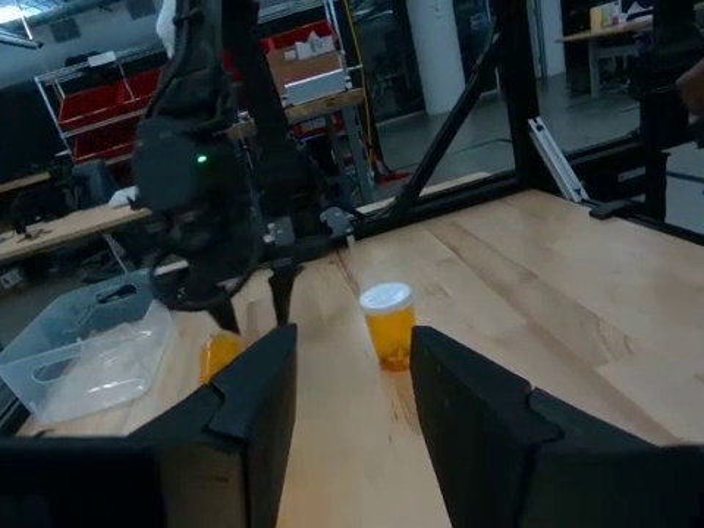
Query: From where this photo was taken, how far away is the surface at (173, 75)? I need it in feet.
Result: 1.4
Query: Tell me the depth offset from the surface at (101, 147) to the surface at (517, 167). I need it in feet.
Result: -10.4
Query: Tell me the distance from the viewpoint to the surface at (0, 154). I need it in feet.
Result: 13.7
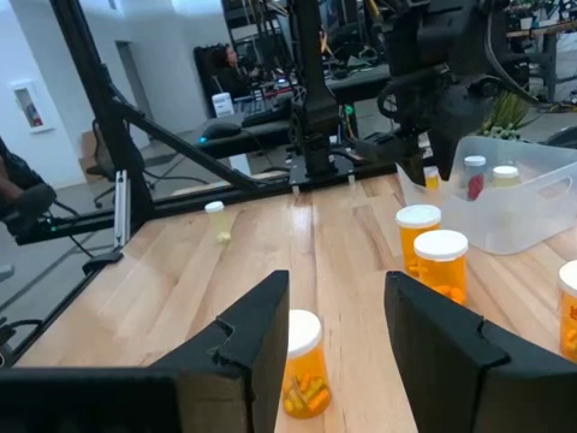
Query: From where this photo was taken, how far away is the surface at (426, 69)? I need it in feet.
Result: 1.4
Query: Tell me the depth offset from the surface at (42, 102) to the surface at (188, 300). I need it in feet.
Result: -12.1
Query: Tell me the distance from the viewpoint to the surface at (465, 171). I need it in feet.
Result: 1.8
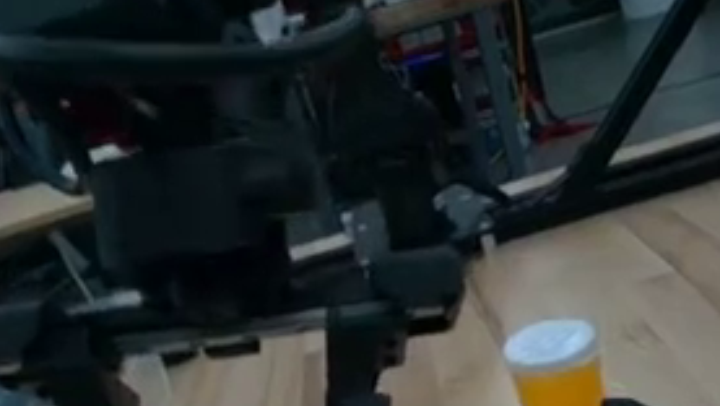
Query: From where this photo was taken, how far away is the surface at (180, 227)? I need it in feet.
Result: 0.9
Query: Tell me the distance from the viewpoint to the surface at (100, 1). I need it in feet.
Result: 0.9
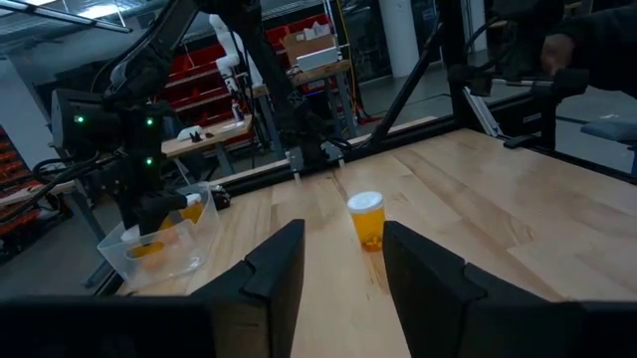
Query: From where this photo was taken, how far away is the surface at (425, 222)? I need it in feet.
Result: 1.5
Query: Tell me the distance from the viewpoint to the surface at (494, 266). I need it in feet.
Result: 1.1
